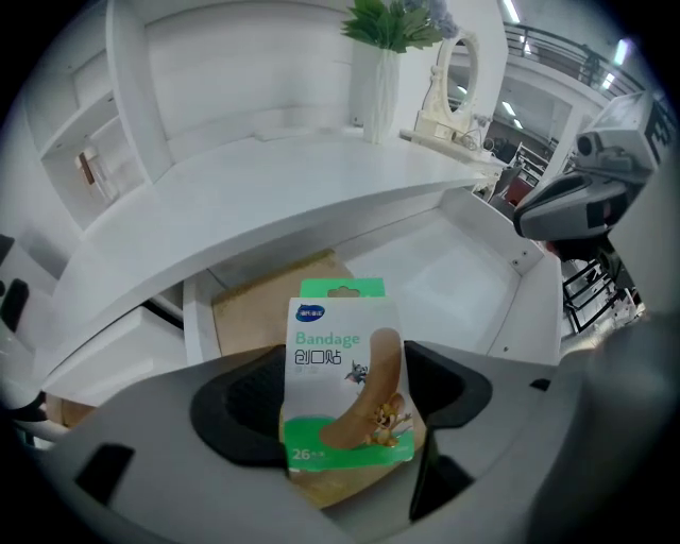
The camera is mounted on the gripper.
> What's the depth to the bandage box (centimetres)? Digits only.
8.4
